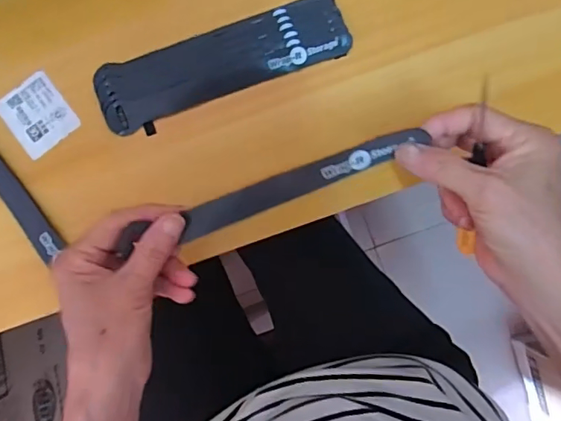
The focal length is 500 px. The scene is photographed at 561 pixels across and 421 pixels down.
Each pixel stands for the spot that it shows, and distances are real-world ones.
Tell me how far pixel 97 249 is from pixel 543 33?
1.234 ft

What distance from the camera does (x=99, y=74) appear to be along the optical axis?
389 millimetres

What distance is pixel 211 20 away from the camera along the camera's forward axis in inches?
16.21

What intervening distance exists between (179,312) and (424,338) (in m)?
0.238

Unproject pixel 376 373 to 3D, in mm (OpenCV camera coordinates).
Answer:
(77, 132, 428)

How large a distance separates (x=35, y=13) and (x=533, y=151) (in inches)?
15.33

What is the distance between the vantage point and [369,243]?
89.5cm

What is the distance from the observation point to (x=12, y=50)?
396mm

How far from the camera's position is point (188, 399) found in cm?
50.6

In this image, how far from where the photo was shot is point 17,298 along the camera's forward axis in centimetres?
39.6

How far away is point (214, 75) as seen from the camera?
394 mm

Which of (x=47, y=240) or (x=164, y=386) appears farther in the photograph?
(x=164, y=386)

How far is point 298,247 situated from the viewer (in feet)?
1.722

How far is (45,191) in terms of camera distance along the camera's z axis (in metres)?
0.383

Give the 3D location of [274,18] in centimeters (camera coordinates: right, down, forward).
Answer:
(-0.5, -15.3, 39.0)

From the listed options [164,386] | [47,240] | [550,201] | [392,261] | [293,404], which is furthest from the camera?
[392,261]

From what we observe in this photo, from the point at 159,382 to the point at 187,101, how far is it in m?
0.274

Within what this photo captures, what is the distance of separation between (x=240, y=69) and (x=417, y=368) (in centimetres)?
27.8

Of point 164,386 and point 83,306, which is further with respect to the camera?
point 164,386

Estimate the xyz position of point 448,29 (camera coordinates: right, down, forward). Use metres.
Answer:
(0.135, -0.146, 0.407)

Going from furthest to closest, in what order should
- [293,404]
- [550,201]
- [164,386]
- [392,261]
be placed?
[392,261], [164,386], [293,404], [550,201]

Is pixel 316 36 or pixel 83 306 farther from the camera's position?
pixel 316 36

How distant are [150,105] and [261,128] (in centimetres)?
9.1
